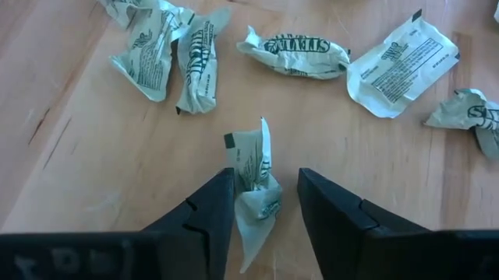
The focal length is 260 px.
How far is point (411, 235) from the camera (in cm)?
4.9
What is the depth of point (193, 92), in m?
0.111
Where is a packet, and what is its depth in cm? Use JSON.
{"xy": [399, 68], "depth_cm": 12.1}
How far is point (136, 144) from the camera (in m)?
0.116
